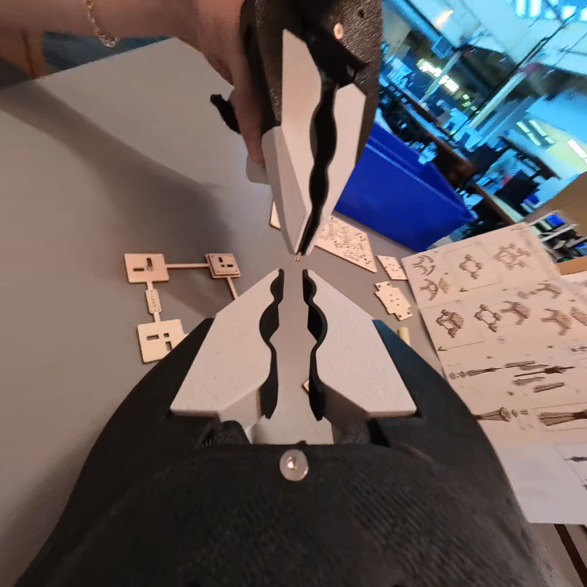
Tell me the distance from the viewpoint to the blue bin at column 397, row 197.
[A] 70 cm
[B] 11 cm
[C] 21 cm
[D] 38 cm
[D]
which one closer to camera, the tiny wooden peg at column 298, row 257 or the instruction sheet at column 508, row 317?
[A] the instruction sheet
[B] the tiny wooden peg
[B]
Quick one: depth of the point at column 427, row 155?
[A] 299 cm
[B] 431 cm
[B]
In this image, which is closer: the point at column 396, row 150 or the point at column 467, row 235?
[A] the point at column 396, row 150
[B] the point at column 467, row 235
[A]
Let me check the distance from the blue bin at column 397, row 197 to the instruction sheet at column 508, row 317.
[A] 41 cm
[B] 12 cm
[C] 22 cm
[C]
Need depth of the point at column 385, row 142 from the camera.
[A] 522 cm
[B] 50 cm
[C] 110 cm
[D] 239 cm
[B]
